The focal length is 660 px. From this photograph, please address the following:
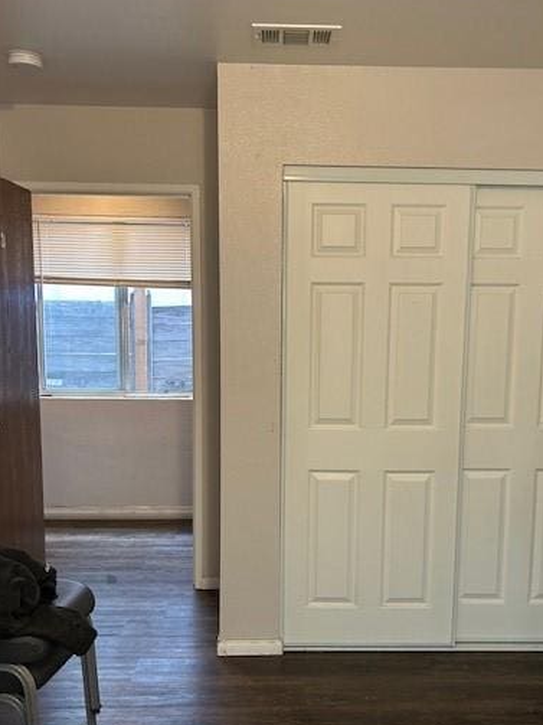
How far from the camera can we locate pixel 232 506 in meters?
2.74

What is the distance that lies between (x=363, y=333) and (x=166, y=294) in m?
2.45

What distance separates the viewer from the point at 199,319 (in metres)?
3.43

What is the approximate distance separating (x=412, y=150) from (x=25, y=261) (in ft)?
6.41

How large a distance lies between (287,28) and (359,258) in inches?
34.0

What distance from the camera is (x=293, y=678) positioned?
2.60 meters

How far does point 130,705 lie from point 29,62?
2467 mm

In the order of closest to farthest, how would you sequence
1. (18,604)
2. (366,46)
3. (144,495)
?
(18,604) → (366,46) → (144,495)

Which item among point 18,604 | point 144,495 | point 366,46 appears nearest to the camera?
point 18,604

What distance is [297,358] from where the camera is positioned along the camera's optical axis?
272 cm

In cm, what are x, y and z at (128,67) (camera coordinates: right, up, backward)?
(-57, 118, -274)

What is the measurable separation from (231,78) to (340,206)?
64 cm

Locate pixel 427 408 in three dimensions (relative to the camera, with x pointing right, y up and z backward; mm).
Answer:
(650, -193, -2720)

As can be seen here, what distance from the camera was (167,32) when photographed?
7.80 feet

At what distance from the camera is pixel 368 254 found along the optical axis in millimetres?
2680

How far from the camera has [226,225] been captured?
266 cm

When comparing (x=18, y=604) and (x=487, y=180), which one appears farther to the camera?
(x=487, y=180)

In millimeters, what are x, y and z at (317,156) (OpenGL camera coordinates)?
(183, 807, -2634)

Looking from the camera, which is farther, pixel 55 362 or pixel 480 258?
pixel 55 362

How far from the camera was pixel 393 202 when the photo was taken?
8.74 feet

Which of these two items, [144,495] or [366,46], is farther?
[144,495]

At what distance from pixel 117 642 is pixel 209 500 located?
85 cm

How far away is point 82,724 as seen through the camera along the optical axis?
2322 mm
